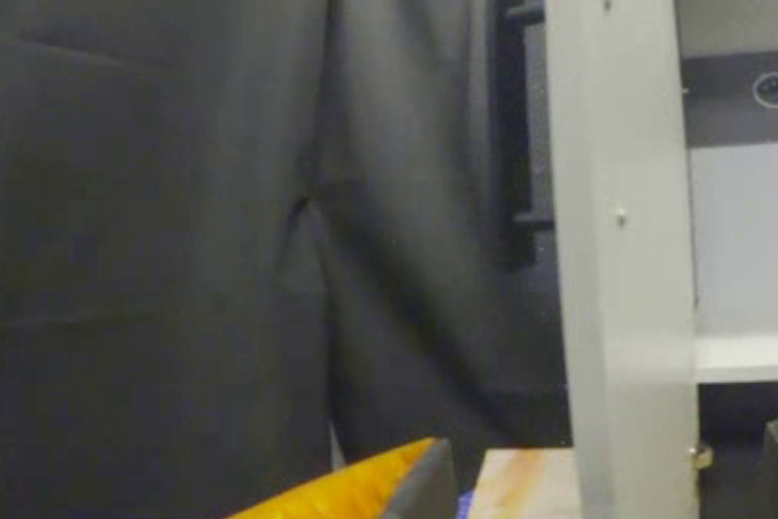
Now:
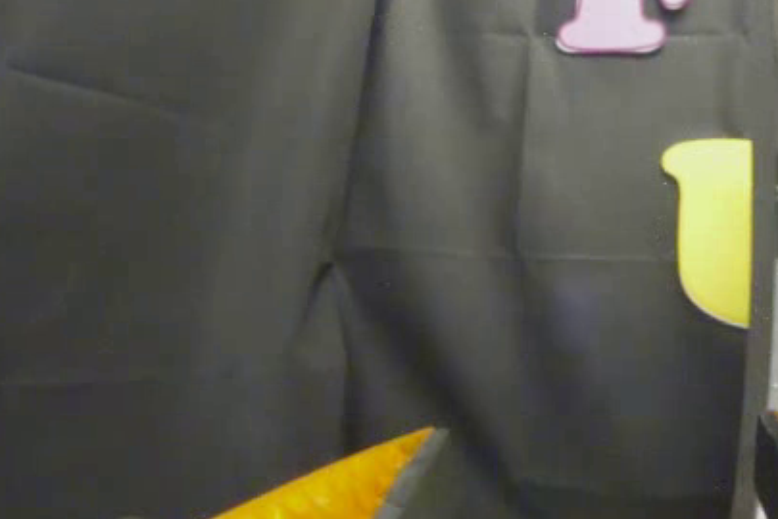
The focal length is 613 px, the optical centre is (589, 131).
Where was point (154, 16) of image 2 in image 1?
out of view
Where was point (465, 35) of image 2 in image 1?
out of view
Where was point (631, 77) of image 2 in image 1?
hidden
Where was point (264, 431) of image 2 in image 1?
[255, 356]
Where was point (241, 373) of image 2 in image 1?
[231, 301]
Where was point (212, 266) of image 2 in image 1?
[201, 203]
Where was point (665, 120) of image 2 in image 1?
hidden
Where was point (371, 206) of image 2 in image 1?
[338, 146]
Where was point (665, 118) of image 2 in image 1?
hidden
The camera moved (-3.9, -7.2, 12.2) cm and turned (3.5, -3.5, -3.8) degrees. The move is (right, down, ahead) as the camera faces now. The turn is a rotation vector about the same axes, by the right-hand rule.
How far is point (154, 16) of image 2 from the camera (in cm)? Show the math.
Match in image 1: out of view, so can't triangulate
Depth ≈ 66.0 cm
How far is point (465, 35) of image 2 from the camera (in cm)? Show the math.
Match in image 1: out of view, so can't triangulate
Depth ≈ 105.8 cm
